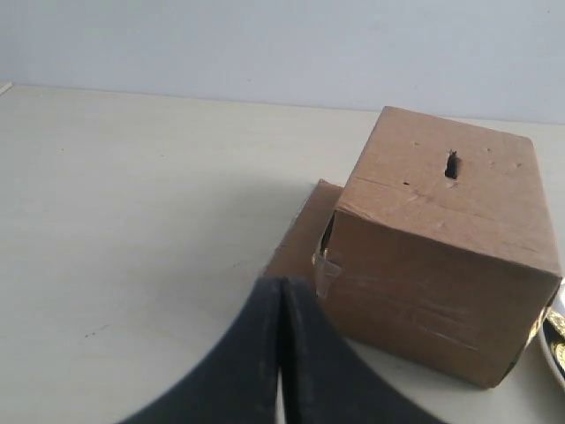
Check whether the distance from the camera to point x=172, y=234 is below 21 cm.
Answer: no
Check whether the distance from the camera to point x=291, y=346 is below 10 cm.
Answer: yes
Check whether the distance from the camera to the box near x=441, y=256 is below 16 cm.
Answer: no
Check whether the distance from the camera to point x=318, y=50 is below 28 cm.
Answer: no
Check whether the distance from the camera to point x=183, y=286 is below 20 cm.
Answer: no
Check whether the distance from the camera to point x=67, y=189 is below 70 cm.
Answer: yes
